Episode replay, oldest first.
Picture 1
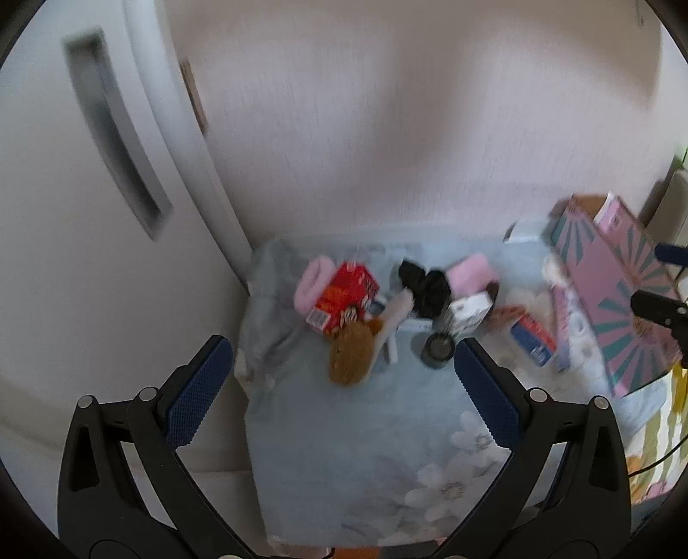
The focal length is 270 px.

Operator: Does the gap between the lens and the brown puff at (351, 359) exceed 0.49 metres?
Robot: Nope
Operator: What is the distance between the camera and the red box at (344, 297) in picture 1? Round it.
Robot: 0.30 metres
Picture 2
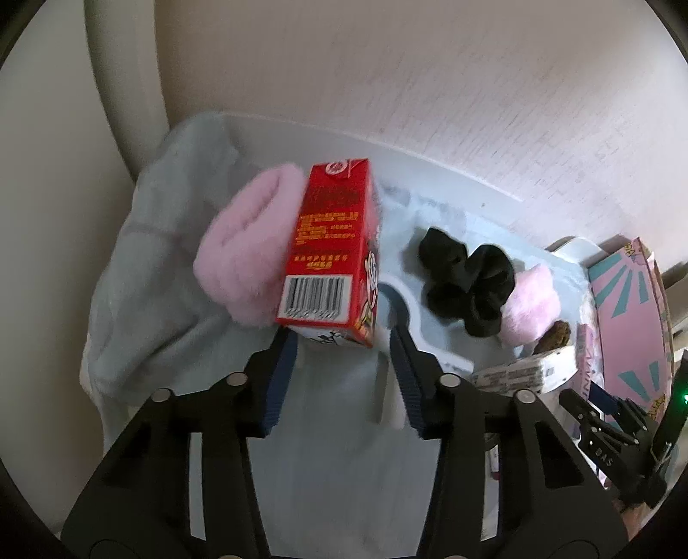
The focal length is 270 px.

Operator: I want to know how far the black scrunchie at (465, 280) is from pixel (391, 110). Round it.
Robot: 0.12 metres
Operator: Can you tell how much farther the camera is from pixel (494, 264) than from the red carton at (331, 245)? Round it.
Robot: 0.05 metres
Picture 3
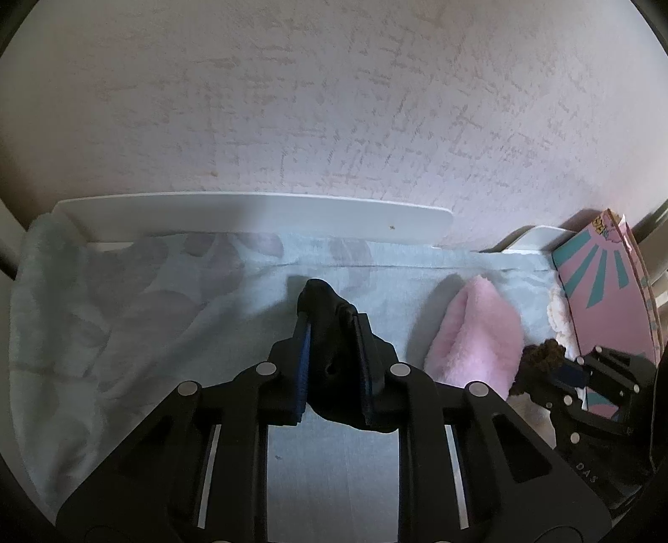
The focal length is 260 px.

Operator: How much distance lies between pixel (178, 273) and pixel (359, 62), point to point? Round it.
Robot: 0.14 metres
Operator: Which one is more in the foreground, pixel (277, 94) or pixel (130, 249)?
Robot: Pixel (277, 94)
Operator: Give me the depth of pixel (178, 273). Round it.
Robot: 0.13 metres
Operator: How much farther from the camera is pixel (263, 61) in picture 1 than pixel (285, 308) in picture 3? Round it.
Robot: 0.03 metres
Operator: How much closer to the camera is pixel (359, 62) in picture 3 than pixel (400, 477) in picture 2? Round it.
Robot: 0.04 metres
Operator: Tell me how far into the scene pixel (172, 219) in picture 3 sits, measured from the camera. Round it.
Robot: 0.13 metres
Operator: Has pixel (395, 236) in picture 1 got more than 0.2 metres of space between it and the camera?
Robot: Yep
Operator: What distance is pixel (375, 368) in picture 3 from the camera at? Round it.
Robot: 0.08 metres
